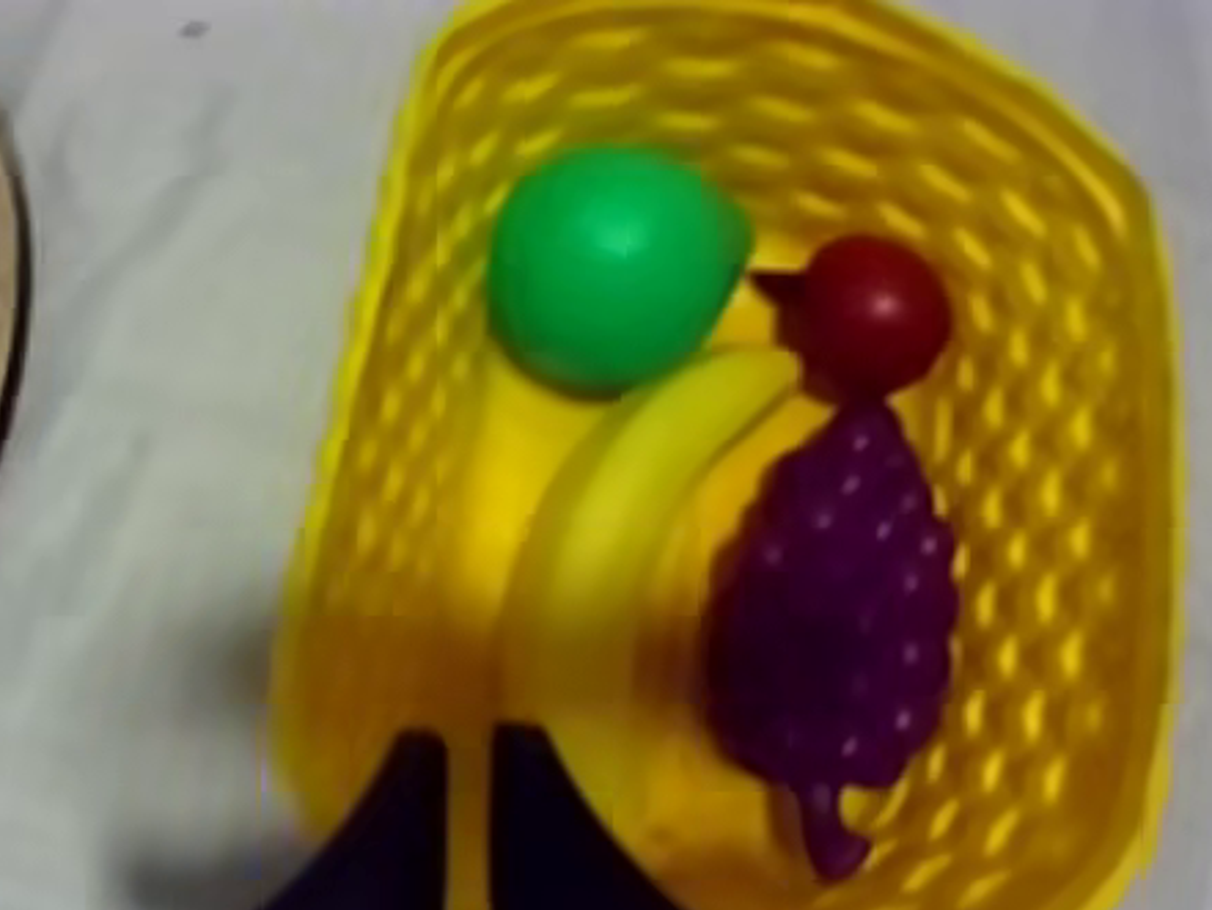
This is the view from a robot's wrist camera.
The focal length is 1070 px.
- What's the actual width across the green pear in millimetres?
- approximately 59mm
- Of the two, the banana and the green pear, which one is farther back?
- the banana
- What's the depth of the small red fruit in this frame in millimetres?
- approximately 262mm
